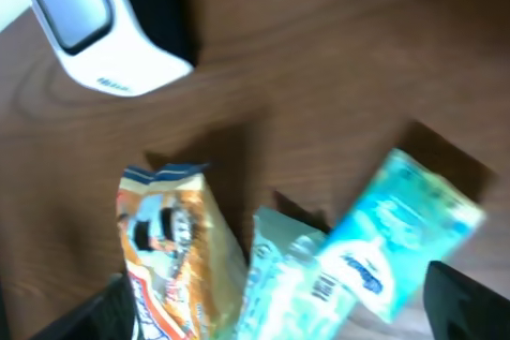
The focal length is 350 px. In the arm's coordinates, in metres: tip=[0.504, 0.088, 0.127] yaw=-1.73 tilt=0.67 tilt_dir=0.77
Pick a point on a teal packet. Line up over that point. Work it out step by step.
Teal packet: pixel (411, 219)
Spot straight below the gripper: (369, 234)
Error right in the picture ≈ 0.019 m
Error up in the picture ≈ 0.009 m
Picture right, in the arm's axes = (cos(yaw), sin(yaw)) = (cos(-1.73), sin(-1.73)) = (-0.159, -0.987)
Picture up, in the arm's axes = (-sin(yaw), cos(yaw)) = (0.987, -0.159)
Move = error right · picture right + error up · picture up = 0.019 · (-0.159, -0.987) + 0.009 · (0.987, -0.159) = (0.006, -0.020) m
New position = tip + move = (0.504, 0.088) + (0.006, -0.020) = (0.510, 0.068) m
Distance to move = √(0.006² + (-0.020)²) = 0.021 m
Lined up already (within 0.02 m)? 0.021 ≥ 0.02, so no
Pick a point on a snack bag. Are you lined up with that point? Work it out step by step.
Snack bag: pixel (180, 248)
Spot straight below the gripper: (369, 234)
Error right in the picture ≈ -0.104 m
Error up in the picture ≈ -0.015 m
Picture right, in the arm's axes = (cos(yaw), sin(yaw)) = (cos(-1.73), sin(-1.73)) = (-0.159, -0.987)
Picture up, in the arm's axes = (-sin(yaw), cos(yaw)) = (0.987, -0.159)
Move = error right · picture right + error up · picture up = -0.104 · (-0.159, -0.987) + (-0.015) · (0.987, -0.159) = (0.002, 0.105) m
New position = tip + move = (0.504, 0.088) + (0.002, 0.105) = (0.506, 0.193) m
Distance to move = √(0.002² + 0.105²) = 0.105 m
Lined up (within 0.02 m)? 0.105 ≥ 0.02, so no
